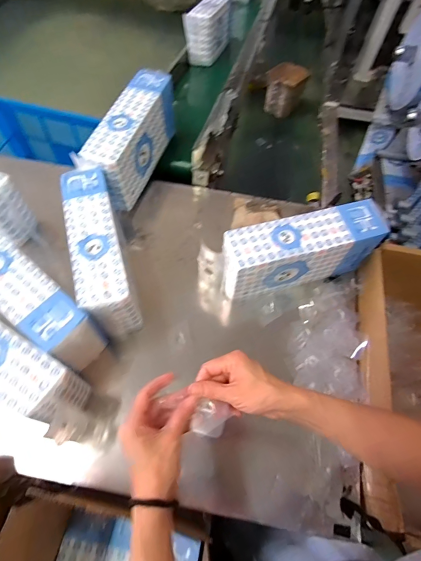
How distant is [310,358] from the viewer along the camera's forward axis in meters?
0.689

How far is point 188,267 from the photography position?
0.821 m

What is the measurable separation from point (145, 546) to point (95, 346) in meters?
0.386

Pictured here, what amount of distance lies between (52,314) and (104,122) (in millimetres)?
484

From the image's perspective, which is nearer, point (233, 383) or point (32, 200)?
point (233, 383)

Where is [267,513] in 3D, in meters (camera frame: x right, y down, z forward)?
(0.100, 0.413, 0.577)

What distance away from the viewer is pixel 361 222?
673 mm

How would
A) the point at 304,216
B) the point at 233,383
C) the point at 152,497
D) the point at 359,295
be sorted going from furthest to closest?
the point at 359,295 > the point at 304,216 > the point at 233,383 > the point at 152,497

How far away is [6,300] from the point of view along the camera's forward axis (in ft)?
1.861

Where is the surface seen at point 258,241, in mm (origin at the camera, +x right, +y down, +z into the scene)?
(95, -78, 646)

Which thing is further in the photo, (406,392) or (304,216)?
(406,392)

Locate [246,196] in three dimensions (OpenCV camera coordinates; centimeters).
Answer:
(10.3, -23.7, 92.2)

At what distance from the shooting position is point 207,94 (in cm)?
149.9

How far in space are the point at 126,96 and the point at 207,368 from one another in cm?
73.0

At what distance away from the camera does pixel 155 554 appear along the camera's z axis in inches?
12.62

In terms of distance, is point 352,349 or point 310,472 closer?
point 310,472

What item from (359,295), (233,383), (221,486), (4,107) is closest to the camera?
(233,383)

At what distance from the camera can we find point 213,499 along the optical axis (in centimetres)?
58.4

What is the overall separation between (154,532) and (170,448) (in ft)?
0.250

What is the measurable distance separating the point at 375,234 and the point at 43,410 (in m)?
0.685

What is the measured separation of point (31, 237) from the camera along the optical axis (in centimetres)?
78.1

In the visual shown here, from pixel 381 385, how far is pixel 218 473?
343 mm

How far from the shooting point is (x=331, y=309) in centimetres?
72.5
